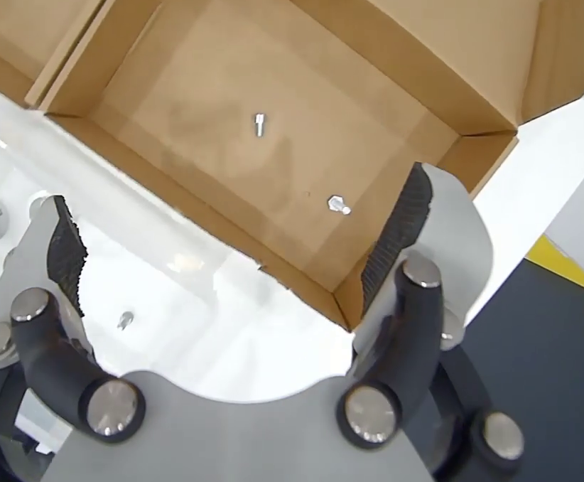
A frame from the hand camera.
The surface at (x=351, y=35) — depth?
Answer: Approximately 28.1 cm.
The surface at (x=23, y=282) nearer to the lens than the surface at (x=537, y=181)? (Y/N)
Answer: Y.
quick q: the surface at (x=509, y=220) farther from cam than the surface at (x=532, y=345)? (Y/N)
Answer: N.
Which is further into the scene, the surface at (x=208, y=65) or the surface at (x=411, y=152)?
Answer: The surface at (x=411, y=152) is further.
